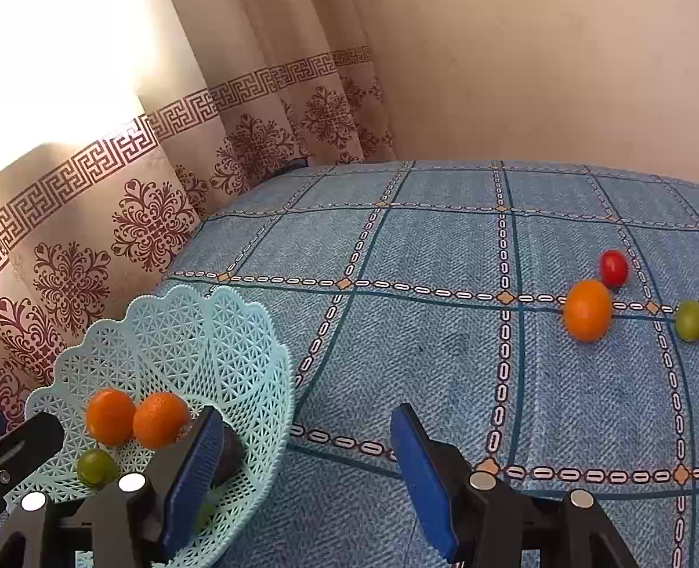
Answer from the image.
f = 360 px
Q: Please identify which of the spot at pixel (543,324) and the spot at pixel (438,426) is nearest the camera.
A: the spot at pixel (438,426)
Q: I'd like the distance from the camera to the spot at pixel (205,205). In inches, please.
A: 20.1 inches
Q: Which object, the spot at pixel (536,515) or the spot at pixel (61,202), has more distance to the camera?
A: the spot at pixel (61,202)
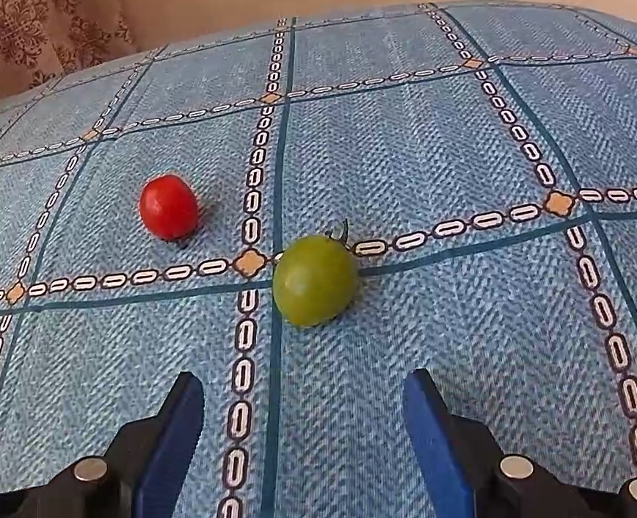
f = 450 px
Q: Please identify which of the spot at pixel (131,228) and the spot at pixel (569,483) is nearest the camera.
A: the spot at pixel (569,483)
Q: I'd like the distance from the camera to the spot at pixel (98,400). In inches, please.
A: 5.8 inches
Q: Which object, the spot at pixel (29,148) or the spot at pixel (84,340), has more distance to the camera?
A: the spot at pixel (29,148)
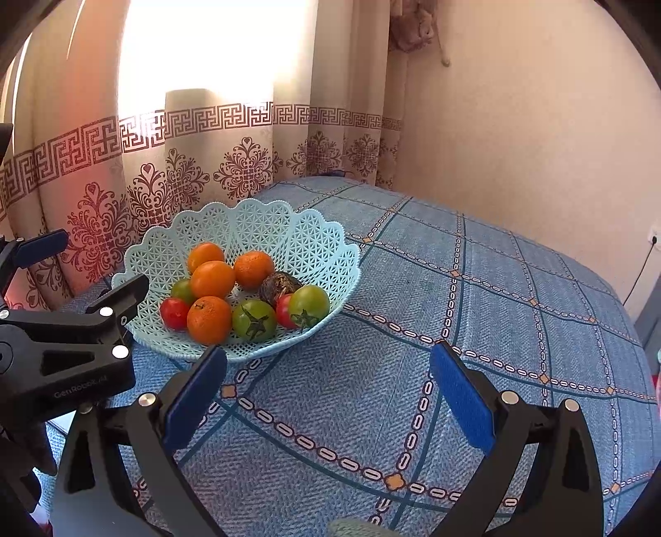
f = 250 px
Q: Please identify which of the spot at pixel (362,175) and the spot at pixel (377,311) is nearest the camera.
A: the spot at pixel (377,311)
Q: I'd like the distance from the camera to the spot at pixel (350,234). In inches, please.
A: 13.8 inches
Q: Which object, the spot at pixel (387,264) or the spot at pixel (146,373), has more distance to the camera?
A: the spot at pixel (387,264)
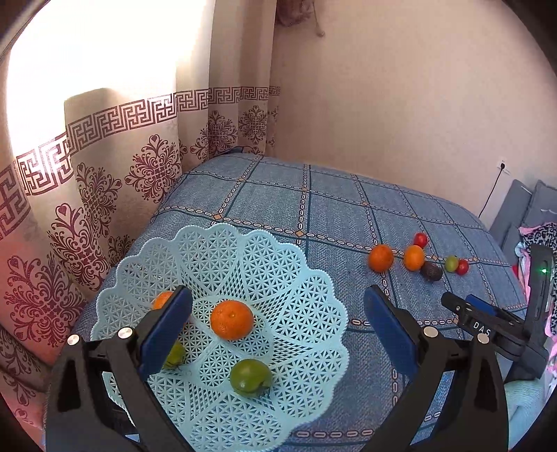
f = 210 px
Q: Please identify which of the spot at pixel (133,194) and the spot at pixel (445,211) is nearest the camera.
A: the spot at pixel (133,194)
Q: I'd like the distance from the camera to the spot at pixel (260,394). In inches, please.
A: 5.2 inches
Q: Which object, the spot at pixel (325,409) or the spot at pixel (183,277), has more distance to the camera?
A: the spot at pixel (183,277)
